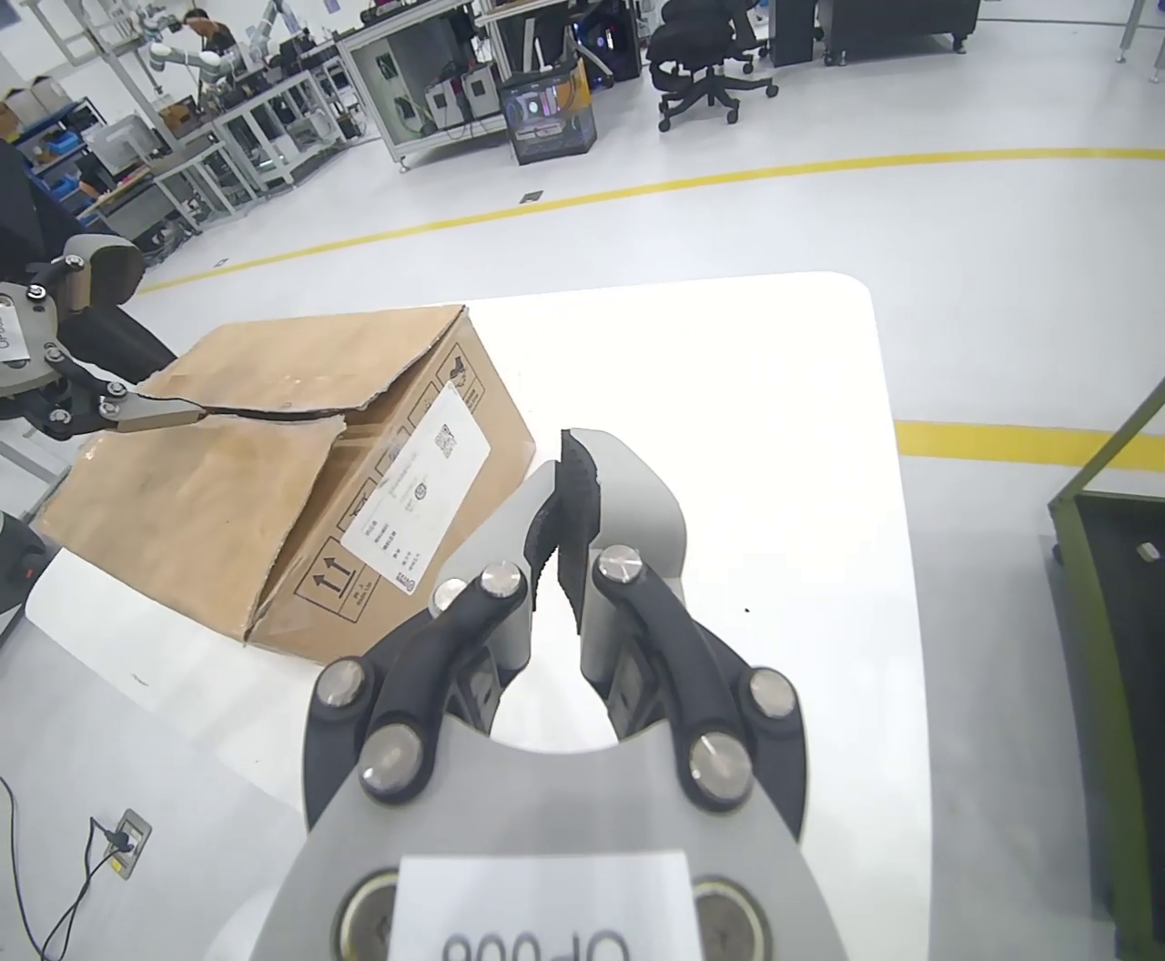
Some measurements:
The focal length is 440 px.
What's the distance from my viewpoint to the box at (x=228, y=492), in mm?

257 mm from the camera.

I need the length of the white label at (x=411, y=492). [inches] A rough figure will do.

Best guess, 5 in.

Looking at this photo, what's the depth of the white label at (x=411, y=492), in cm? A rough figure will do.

Roughly 28 cm.

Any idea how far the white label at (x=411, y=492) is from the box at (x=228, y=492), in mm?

approx 104 mm

